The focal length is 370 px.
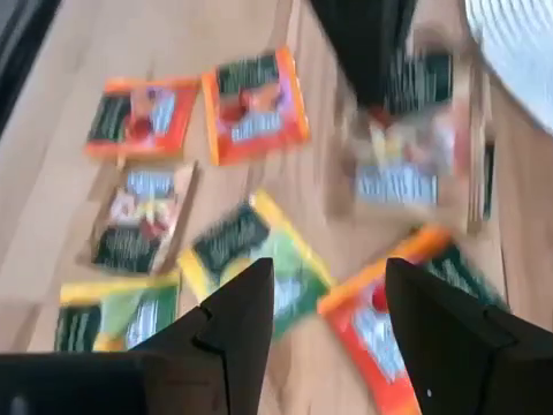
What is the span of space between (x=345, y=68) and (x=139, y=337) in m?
0.176

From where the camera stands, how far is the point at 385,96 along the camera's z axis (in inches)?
6.17

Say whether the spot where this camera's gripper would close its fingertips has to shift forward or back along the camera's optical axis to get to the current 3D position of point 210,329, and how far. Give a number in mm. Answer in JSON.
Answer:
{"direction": "back", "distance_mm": 43}

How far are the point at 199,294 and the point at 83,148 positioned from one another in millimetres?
153

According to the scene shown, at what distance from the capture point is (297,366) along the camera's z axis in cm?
18.7

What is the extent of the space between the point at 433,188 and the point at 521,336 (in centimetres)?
15.0

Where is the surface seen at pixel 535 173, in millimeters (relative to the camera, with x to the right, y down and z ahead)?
(137, -18, 188)

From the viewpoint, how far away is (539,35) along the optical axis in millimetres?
215

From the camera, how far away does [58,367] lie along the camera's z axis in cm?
3.6

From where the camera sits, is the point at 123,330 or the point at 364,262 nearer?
the point at 364,262

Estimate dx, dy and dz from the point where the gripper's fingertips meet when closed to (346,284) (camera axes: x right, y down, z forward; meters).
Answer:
(0.018, 0.021, 0.084)

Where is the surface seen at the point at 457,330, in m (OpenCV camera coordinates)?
(0.033, 0.022, 0.065)

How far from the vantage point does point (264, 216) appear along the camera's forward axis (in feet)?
0.722

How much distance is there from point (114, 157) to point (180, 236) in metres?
0.087

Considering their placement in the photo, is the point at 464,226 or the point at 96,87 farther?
the point at 96,87

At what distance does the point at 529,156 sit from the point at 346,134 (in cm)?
10.1

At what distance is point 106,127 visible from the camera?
28.2 cm

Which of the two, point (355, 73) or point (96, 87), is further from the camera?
point (96, 87)

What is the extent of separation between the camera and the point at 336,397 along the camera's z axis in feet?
0.578

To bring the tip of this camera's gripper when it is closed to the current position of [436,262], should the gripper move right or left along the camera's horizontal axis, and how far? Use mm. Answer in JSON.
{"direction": "right", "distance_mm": 62}

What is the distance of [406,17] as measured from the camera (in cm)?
14.8

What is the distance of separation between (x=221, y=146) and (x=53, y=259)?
0.133 m

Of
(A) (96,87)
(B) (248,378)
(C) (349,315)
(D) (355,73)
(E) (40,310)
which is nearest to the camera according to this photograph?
(B) (248,378)

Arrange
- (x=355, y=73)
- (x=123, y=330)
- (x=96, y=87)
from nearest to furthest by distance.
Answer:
(x=355, y=73)
(x=123, y=330)
(x=96, y=87)

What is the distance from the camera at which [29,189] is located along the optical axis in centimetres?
28.3

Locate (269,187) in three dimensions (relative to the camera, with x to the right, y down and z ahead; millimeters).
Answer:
(-4, -12, 228)

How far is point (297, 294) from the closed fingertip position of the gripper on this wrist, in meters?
0.093
